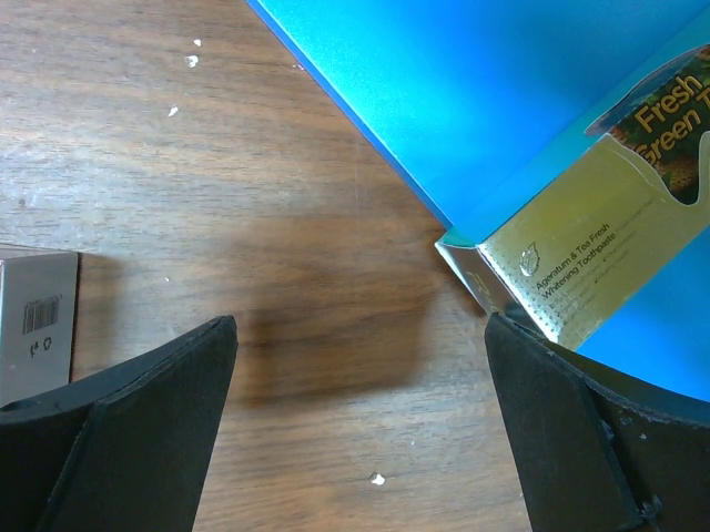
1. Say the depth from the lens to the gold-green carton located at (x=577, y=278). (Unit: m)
0.132 metres
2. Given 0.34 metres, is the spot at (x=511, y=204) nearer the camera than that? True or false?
true
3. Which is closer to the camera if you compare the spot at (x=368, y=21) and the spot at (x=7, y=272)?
the spot at (x=7, y=272)
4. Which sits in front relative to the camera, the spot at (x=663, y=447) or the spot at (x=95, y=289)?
the spot at (x=663, y=447)
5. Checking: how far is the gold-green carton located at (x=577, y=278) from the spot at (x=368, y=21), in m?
0.114 metres
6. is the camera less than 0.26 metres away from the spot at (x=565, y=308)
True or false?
true
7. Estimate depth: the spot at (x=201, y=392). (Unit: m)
0.119 metres
